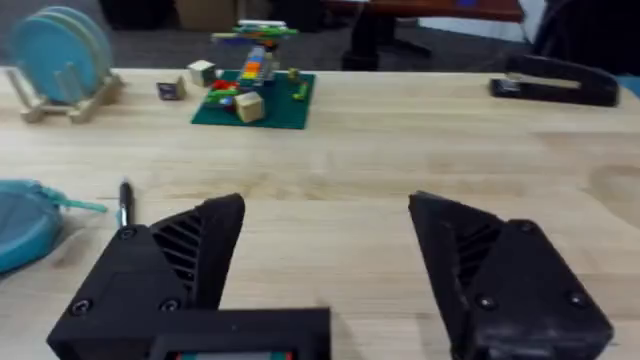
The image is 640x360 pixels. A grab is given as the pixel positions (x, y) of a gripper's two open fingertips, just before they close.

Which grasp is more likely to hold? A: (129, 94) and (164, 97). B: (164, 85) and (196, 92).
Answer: B

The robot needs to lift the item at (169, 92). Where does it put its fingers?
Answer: [[151, 95], [192, 87]]

